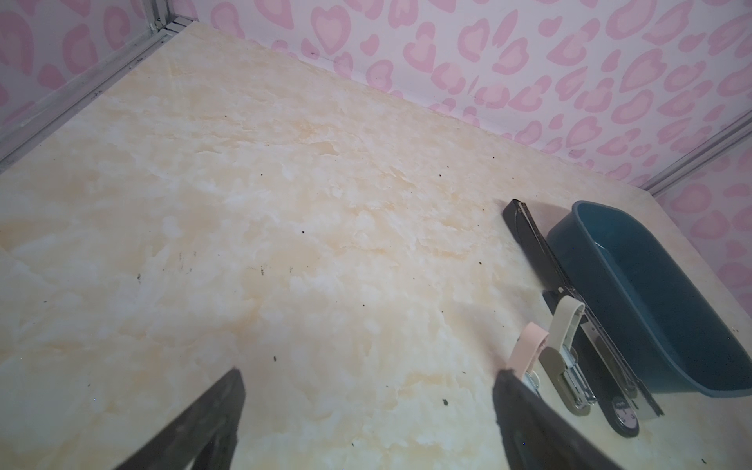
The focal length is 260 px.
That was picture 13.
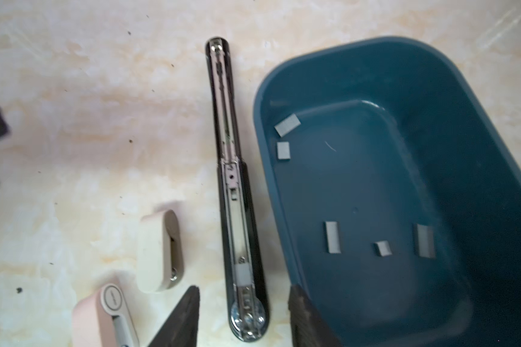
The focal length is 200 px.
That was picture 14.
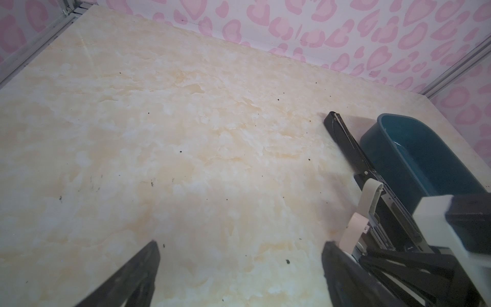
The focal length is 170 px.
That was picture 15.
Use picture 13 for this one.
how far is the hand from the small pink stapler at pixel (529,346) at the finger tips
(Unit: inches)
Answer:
8.1
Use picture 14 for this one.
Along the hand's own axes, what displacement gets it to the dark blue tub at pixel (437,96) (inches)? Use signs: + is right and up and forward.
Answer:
6.5, 2.8, 4.6
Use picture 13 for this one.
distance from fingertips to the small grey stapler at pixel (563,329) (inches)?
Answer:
10.9
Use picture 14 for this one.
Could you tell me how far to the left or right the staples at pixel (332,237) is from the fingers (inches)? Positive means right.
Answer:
3.4
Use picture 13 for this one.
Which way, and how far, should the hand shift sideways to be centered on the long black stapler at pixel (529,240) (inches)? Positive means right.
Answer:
9.5
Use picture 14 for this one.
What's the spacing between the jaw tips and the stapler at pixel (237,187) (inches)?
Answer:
3.9
